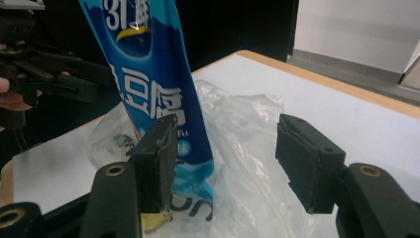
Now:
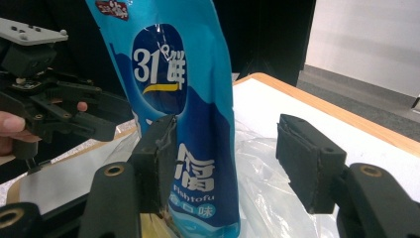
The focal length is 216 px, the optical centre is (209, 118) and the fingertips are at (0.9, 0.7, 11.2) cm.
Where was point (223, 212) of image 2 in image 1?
[199, 150]
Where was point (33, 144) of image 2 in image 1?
[19, 113]
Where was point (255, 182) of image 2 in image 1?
[232, 131]
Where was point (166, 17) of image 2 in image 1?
out of view
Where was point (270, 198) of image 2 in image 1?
[247, 144]
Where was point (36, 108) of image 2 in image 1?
[18, 69]
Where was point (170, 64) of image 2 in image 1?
[137, 8]
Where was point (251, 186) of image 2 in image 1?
[228, 135]
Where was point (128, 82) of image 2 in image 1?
[102, 35]
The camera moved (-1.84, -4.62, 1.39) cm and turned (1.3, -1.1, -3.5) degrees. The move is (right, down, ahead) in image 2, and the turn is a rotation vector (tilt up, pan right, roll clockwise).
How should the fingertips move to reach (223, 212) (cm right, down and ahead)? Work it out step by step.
Same point in image 1: (199, 150)
Lens distortion: small
With the camera's turn undone = (199, 150) rotated by (-1.3, 1.1, 3.5) degrees = (201, 154)
Disparity in y = 154 − 212 = -58 px
Pixels from centre = 154 − 118 = 36 px
Depth = (focal length × move down − pixels from centre × move ahead) / disparity = (216 × (-4.62) − 36 × 1.39) / (-58) = (-997.92 − 50.04) / (-58) = -1047.96 / (-58) = 18.1 cm
Right of the camera = (x − centre x) × depth / focal length = (223 − 209) × 18.1 / 216 = 1.2 cm
Down from the camera = (y − centre y) × depth / focal length = (212 − 118) × 18.1 / 216 = 7.9 cm
Offset = (right, down, depth) − fingertips = (1.2, 7.9, 18.1) − (0.9, 0.7, 11.2) = (0.3, 7.2, 6.9) cm
Between the fingers? no
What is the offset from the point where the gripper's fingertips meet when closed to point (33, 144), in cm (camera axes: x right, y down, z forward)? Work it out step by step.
Same point in image 1: (19, 113)
Lens distortion: small
With the camera's turn undone = (19, 113) rotated by (-1.3, 1.1, 3.5) degrees = (27, 107)
Disparity in y = 107 − 144 = -37 px
Pixels from centre = 107 − 118 = -11 px
Depth = (focal length × move down − pixels from centre × move ahead) / disparity = (216 × (-4.62) − (-11) × 1.39) / (-37) = (-997.92 − (-15.29)) / (-37) = -982.63 / (-37) = 26.6 cm
Right of the camera ≈ -22.0 cm
Down from the camera ≈ 3.2 cm
Offset = (right, down, depth) − fingertips = (-22.0, 3.2, 26.6) − (0.9, 0.7, 11.2) = (-22.9, 2.5, 15.4) cm
Between the fingers? no
